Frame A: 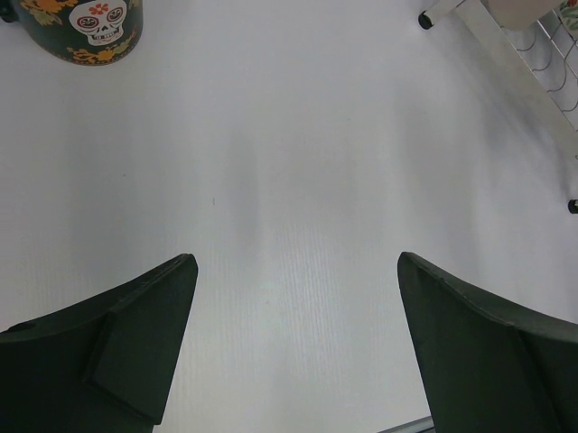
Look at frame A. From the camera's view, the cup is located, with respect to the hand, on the left.
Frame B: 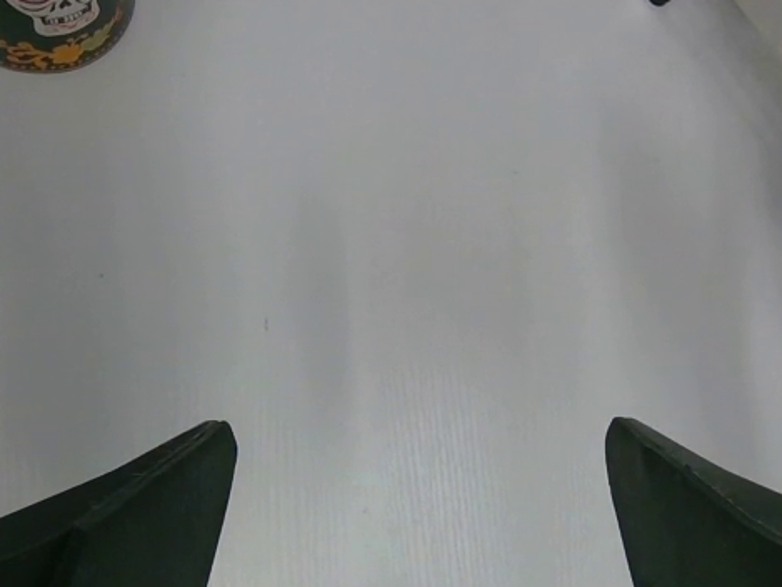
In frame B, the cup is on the left.
